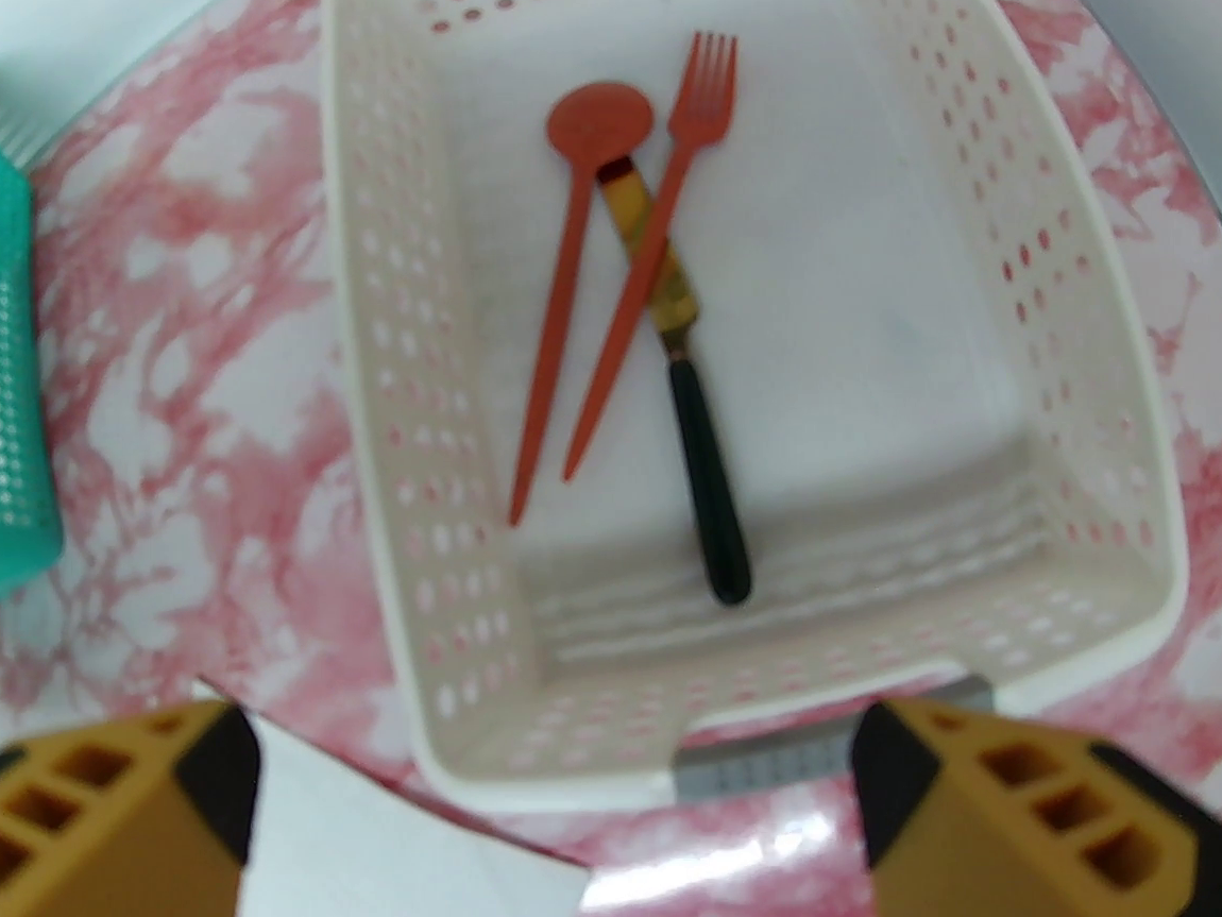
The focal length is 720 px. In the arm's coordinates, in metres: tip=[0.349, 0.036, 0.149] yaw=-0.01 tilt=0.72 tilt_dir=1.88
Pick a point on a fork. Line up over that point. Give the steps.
Fork: pixel (699, 121)
Going straight down, the gripper lands at: (679, 636)
Error right in the picture: about 0.017 m
Error up in the picture: about 0.184 m
Picture right, in the arm's axes = (cos(yaw), sin(yaw)) = (cos(-0.01), sin(-0.01)) = (1.000, -0.010)
Picture up, in the arm's axes = (-sin(yaw), cos(yaw)) = (0.010, 1.000)
Move = error right * picture right + error up * picture up = 0.017 * (1.000, -0.010) + 0.184 * (0.010, 1.000) = (0.019, 0.184) m
Target = tip + move = (0.349, 0.036) + (0.019, 0.184) = (0.368, 0.220) m
Length of the move = sqrt(0.019^2 + 0.184^2) = 0.185 m
Already lined up (within 0.02 m)? 0.185 >= 0.02, so no
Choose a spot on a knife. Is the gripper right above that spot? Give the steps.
Knife: pixel (628, 201)
Going straight down, the gripper lands at: (679, 636)
Error right in the picture: about -0.012 m
Error up in the picture: about 0.153 m
Picture right, in the arm's axes = (cos(yaw), sin(yaw)) = (cos(-0.01), sin(-0.01)) = (1.000, -0.010)
Picture up, in the arm's axes = (-sin(yaw), cos(yaw)) = (0.010, 1.000)
Move = error right * picture right + error up * picture up = -0.012 * (1.000, -0.010) + 0.153 * (0.010, 1.000) = (-0.010, 0.153) m
Target = tip + move = (0.349, 0.036) + (-0.010, 0.153) = (0.339, 0.189) m
Length of the move = sqrt((-0.010)^2 + 0.153^2) = 0.153 m
Lined up (within 0.02 m)? 0.153 >= 0.02, so no
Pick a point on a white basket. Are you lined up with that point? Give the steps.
White basket: pixel (921, 352)
Going straight down, the gripper lands at: (679, 636)
Error right in the picture: about 0.089 m
Error up in the picture: about 0.092 m
Picture right, in the arm's axes = (cos(yaw), sin(yaw)) = (cos(-0.01), sin(-0.01)) = (1.000, -0.010)
Picture up, in the arm's axes = (-sin(yaw), cos(yaw)) = (0.010, 1.000)
Move = error right * picture right + error up * picture up = 0.089 * (1.000, -0.010) + 0.092 * (0.010, 1.000) = (0.090, 0.091) m
Target = tip + move = (0.349, 0.036) + (0.090, 0.091) = (0.439, 0.127) m
Length of the move = sqrt(0.090^2 + 0.091^2) = 0.128 m
Lined up (within 0.02 m)? 0.128 >= 0.02, so no
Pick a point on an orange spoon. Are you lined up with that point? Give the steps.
Orange spoon: pixel (595, 125)
Going straight down, the gripper lands at: (679, 636)
Error right in the picture: about -0.023 m
Error up in the picture: about 0.187 m
Picture right, in the arm's axes = (cos(yaw), sin(yaw)) = (cos(-0.01), sin(-0.01)) = (1.000, -0.010)
Picture up, in the arm's axes = (-sin(yaw), cos(yaw)) = (0.010, 1.000)
Move = error right * picture right + error up * picture up = -0.023 * (1.000, -0.010) + 0.187 * (0.010, 1.000) = (-0.021, 0.187) m
Target = tip + move = (0.349, 0.036) + (-0.021, 0.187) = (0.328, 0.223) m
Length of the move = sqrt((-0.021)^2 + 0.187^2) = 0.188 m
Lined up (within 0.02 m)? 0.188 >= 0.02, so no
